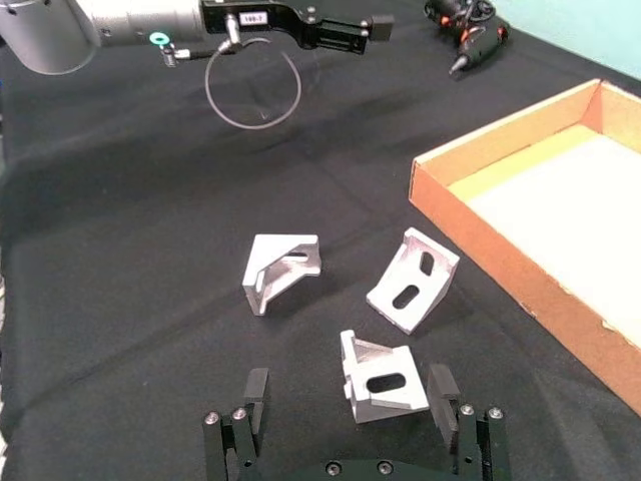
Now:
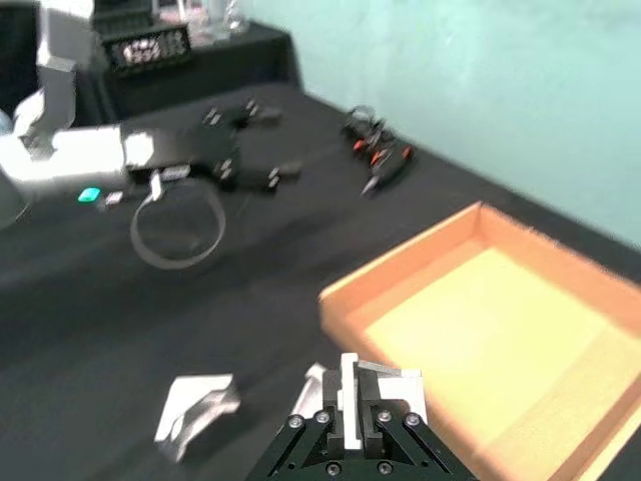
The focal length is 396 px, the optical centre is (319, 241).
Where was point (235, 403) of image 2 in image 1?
[318, 267]
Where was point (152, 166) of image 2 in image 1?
[230, 7]
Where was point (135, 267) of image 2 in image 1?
[202, 135]
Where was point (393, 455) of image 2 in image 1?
on the gripper
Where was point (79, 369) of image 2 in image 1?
[152, 226]
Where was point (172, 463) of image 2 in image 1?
[256, 315]
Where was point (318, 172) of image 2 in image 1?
[397, 51]
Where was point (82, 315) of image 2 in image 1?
[151, 177]
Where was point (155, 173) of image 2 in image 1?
[231, 19]
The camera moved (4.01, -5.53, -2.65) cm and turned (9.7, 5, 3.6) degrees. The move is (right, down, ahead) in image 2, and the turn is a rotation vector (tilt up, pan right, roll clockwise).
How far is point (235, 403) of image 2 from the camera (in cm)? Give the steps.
In image 1: (318, 267)
Lens distortion: small
Corrected for the turn = (318, 267) rotated by (-9.7, -5, -3.6) degrees = (287, 337)
Shift in y = 337 - 403 = -66 px
Pixels from centre = 337 - 241 = 96 px
Depth = (focal length * move down - pixels from centre * move ahead) / shift = (396 * (-5.53) - 96 * (-2.65)) / (-66) = (-2189.88 - (-254.4)) / (-66) = -1935.48 / (-66) = 29.3 cm
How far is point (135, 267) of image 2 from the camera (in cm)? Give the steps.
In image 1: (202, 135)
Lens distortion: small
Corrected for the turn = (202, 135) rotated by (-9.7, -5, -3.6) degrees = (163, 211)
Shift in y = 211 - 267 = -56 px
Pixels from centre = 211 - 241 = -30 px
Depth = (focal length * move down - pixels from centre * move ahead) / shift = (396 * (-5.53) - (-30) * (-2.65)) / (-56) = (-2189.88 - 79.5) / (-56) = -2269.38 / (-56) = 40.5 cm
